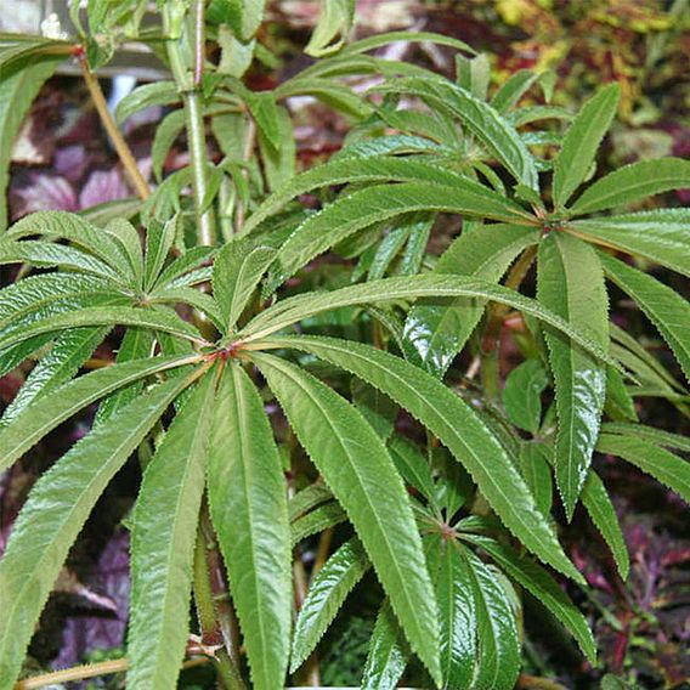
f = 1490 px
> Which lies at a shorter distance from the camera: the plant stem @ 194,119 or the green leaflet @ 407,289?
green leaflet
